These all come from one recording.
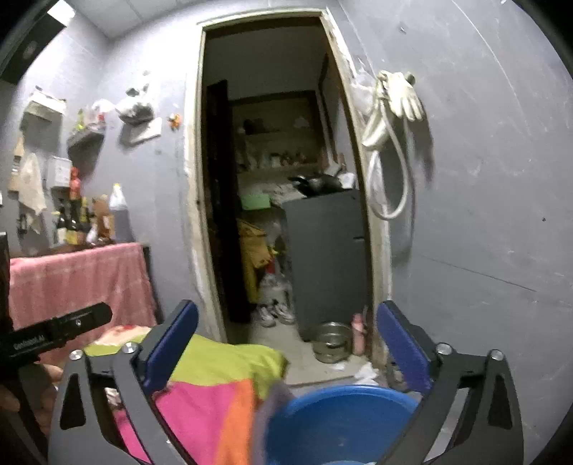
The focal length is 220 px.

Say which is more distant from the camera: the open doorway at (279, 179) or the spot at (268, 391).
the open doorway at (279, 179)
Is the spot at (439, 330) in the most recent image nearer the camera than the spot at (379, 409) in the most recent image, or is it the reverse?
the spot at (379, 409) in the most recent image
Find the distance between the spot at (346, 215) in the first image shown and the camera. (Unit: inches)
46.0 in
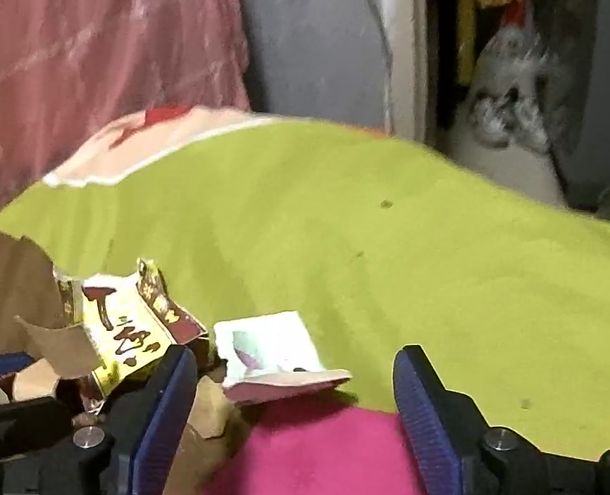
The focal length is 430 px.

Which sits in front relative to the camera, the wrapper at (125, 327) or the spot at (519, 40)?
the wrapper at (125, 327)
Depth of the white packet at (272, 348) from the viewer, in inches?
6.2 in
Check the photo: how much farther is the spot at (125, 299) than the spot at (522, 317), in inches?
0.9 in
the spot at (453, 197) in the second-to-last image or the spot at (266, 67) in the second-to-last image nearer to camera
the spot at (453, 197) in the second-to-last image
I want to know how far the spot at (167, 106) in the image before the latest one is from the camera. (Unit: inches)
29.6 in
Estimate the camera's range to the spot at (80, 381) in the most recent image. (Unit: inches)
5.4 in
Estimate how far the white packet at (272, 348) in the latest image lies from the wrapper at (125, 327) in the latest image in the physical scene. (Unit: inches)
2.3 in
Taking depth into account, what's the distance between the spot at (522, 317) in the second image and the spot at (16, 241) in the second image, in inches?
11.3 in
